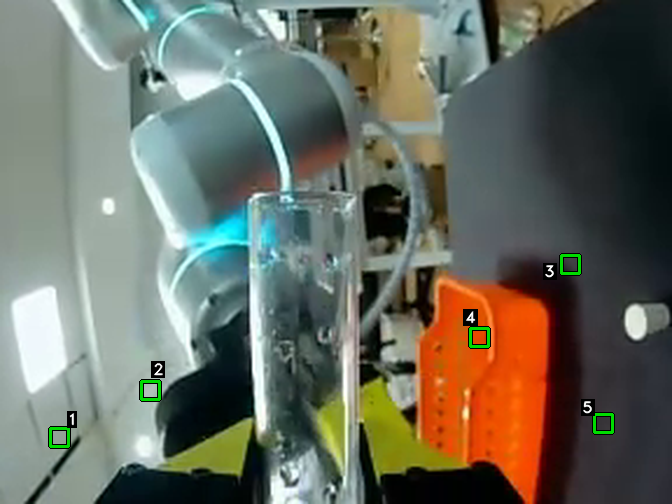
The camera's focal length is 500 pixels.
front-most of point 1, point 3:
point 3
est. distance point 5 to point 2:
5.32 m
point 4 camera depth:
0.54 m
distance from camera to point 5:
0.34 m
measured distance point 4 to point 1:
3.31 m
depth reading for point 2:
4.97 m
